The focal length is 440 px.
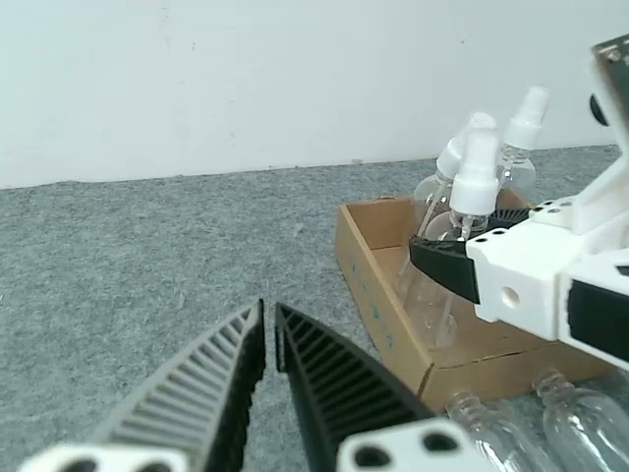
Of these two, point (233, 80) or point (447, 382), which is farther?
point (233, 80)

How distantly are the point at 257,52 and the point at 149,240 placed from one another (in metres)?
0.237

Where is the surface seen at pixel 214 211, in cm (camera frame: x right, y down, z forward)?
(-11.1, -3.1, 50.0)

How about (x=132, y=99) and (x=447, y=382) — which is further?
(x=132, y=99)

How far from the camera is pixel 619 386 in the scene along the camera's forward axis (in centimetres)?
33.2

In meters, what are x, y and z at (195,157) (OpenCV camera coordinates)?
(-0.151, -0.103, 0.565)

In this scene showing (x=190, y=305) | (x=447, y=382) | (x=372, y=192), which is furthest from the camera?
(x=372, y=192)

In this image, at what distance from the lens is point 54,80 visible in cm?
47.2

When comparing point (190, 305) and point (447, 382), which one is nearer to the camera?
point (447, 382)

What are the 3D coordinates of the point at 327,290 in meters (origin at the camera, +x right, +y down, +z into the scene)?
(0.014, 0.050, 0.427)

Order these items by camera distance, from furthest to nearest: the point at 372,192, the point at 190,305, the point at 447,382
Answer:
the point at 372,192
the point at 190,305
the point at 447,382

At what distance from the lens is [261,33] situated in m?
0.484

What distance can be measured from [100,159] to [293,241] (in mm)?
266

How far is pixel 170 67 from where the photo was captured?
48.8 centimetres

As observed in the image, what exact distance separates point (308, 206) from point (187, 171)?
0.573 ft

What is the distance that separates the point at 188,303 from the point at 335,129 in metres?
0.304

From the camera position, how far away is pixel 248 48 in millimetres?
491

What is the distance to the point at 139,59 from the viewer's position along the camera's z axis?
47.6cm

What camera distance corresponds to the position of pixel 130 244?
0.452m

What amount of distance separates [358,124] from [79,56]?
1.074 ft

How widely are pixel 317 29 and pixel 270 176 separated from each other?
175 millimetres

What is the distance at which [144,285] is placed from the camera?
413 mm

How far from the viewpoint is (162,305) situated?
0.398m
